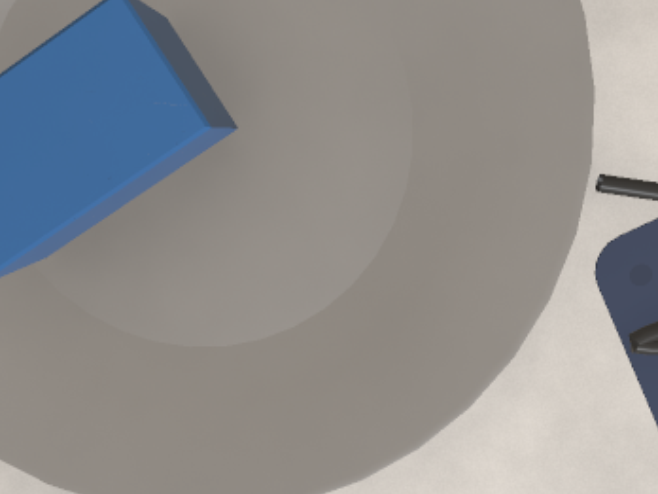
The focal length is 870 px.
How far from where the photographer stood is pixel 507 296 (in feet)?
0.863

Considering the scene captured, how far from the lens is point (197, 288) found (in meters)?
0.281

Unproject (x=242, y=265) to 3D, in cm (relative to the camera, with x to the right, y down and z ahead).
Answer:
(-2.8, 0.6, 28.0)

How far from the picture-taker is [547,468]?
0.956ft

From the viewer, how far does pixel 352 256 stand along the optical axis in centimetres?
27.9

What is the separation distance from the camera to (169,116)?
0.704 feet

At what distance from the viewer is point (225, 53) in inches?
10.68

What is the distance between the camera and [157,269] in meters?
0.280

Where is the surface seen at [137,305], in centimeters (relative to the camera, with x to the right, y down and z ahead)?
(-6.3, 1.9, 28.2)

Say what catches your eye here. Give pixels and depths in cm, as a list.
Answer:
- plate (265, 243): 27.9 cm
- block (59, 139): 21.6 cm

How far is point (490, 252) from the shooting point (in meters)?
0.266
